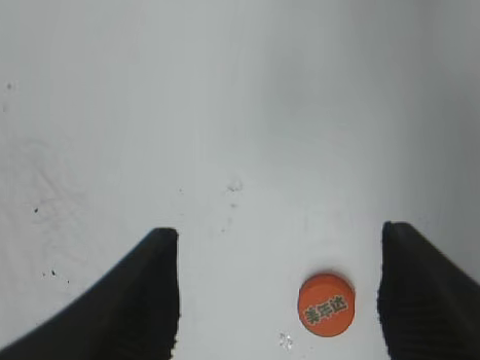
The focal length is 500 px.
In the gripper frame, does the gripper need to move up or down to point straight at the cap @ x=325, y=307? Move down.
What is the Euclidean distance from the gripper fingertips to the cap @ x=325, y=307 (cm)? Looks like 14 cm.
